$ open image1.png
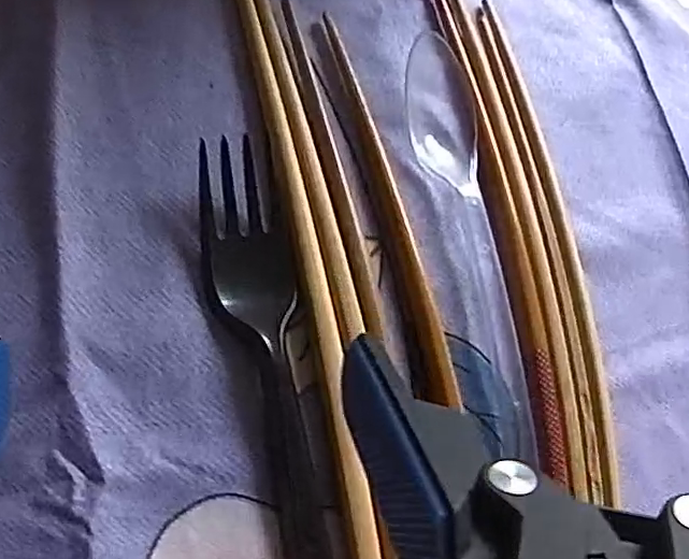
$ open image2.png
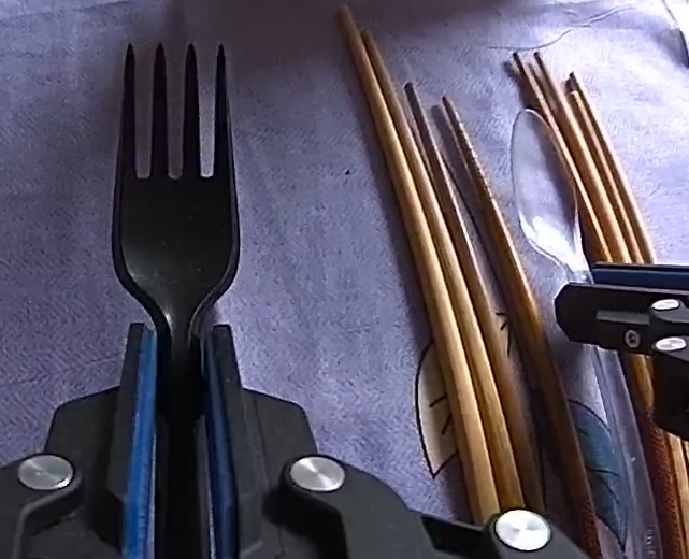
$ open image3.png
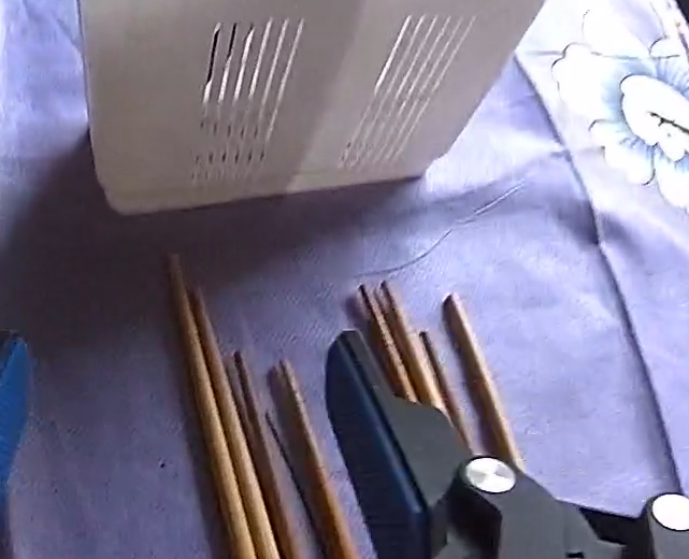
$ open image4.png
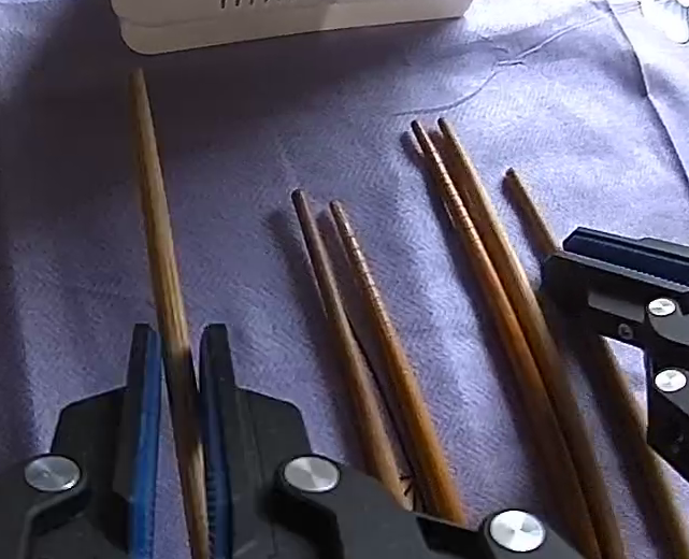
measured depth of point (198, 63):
7.8 inches
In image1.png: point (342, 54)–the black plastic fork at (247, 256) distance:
3.1 inches
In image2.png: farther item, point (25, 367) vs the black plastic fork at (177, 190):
point (25, 367)
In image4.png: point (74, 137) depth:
7.0 inches
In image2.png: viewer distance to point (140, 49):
8.4 inches
